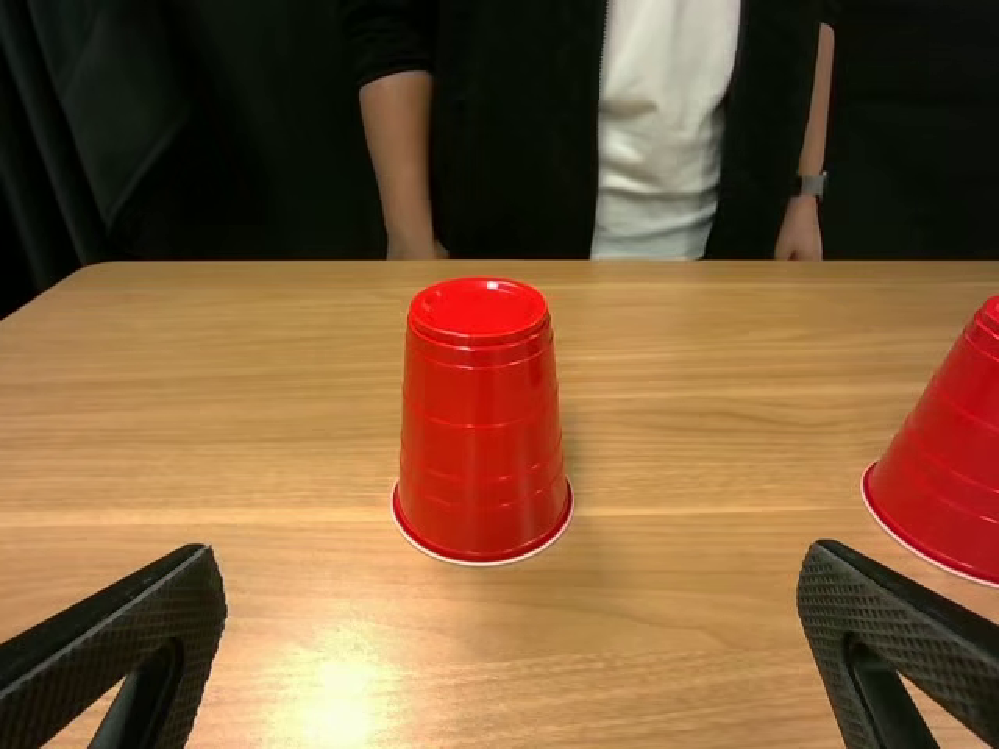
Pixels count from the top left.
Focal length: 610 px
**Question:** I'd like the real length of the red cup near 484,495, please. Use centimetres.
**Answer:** 13.5 cm

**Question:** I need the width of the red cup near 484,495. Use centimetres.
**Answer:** 7.2 cm

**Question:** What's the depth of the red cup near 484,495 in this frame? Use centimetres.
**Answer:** 27.6 cm

